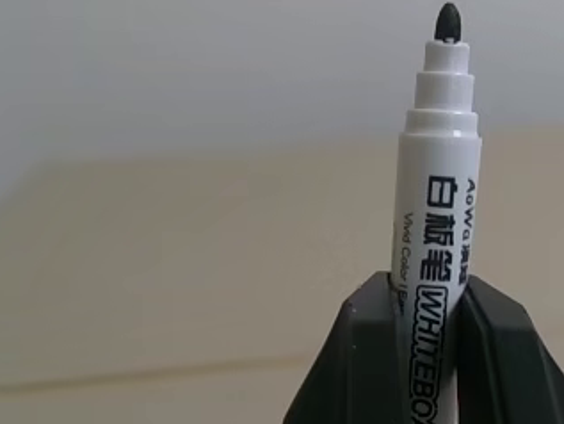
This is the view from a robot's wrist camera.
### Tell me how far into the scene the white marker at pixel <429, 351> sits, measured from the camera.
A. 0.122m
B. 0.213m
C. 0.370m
A. 0.122m

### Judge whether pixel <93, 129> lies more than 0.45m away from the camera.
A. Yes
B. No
A. Yes

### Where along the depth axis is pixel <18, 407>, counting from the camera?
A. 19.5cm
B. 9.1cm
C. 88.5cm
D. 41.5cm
D. 41.5cm

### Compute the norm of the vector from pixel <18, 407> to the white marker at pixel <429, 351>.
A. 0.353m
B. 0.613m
A. 0.353m

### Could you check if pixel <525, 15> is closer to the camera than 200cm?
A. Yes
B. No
A. Yes

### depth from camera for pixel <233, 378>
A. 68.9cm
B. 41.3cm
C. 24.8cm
B. 41.3cm

